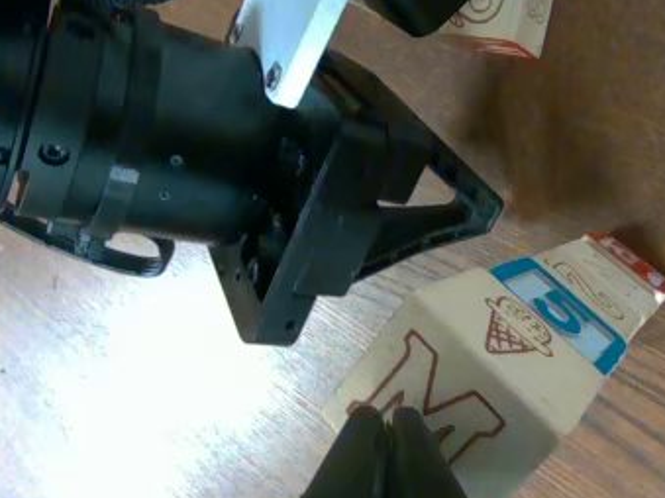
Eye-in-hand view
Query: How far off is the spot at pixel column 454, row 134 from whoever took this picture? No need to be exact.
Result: about 10 in
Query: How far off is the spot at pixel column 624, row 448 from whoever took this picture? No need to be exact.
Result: about 9 in
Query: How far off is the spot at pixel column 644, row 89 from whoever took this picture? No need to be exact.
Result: about 8 in
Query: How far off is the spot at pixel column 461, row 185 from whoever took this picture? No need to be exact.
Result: about 8 in
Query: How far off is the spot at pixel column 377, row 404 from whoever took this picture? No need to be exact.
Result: about 4 in
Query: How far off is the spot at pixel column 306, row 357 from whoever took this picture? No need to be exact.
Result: about 12 in
